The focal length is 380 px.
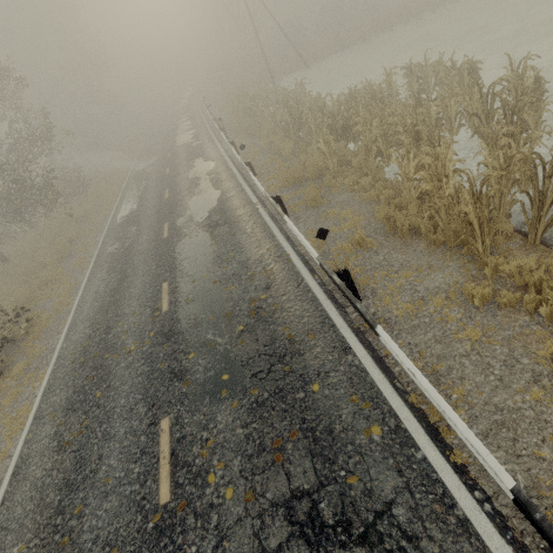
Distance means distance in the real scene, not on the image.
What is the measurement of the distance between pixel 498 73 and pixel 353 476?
56.5 feet

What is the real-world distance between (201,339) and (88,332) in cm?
463

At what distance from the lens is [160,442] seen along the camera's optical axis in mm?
6650

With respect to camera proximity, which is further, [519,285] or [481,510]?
[519,285]

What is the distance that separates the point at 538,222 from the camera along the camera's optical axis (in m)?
6.54

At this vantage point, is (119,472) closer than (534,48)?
Yes

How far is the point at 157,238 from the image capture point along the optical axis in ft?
47.7

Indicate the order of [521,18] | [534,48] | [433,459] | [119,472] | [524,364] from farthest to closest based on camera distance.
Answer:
[521,18] → [534,48] → [119,472] → [524,364] → [433,459]

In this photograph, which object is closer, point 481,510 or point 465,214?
point 481,510

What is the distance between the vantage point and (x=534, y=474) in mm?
4317

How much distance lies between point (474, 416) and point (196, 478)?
13.2 ft

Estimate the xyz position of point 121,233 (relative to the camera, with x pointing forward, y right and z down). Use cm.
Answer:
(1738, -718, -207)

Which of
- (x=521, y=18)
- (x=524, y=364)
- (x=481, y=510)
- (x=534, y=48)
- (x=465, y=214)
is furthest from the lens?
(x=521, y=18)

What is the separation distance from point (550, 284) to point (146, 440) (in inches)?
276

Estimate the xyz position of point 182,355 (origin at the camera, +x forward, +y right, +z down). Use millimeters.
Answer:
(8239, -2017, 1658)

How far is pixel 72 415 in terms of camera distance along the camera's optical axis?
8.39 m

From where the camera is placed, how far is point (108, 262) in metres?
15.0

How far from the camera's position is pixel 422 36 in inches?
1047

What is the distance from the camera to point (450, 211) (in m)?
7.44

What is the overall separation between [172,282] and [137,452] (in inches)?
210

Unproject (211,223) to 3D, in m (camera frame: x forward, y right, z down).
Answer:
(13.49, -2.33, -1.95)

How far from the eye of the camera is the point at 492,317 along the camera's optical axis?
19.8 feet

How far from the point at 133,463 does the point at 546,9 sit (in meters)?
27.1
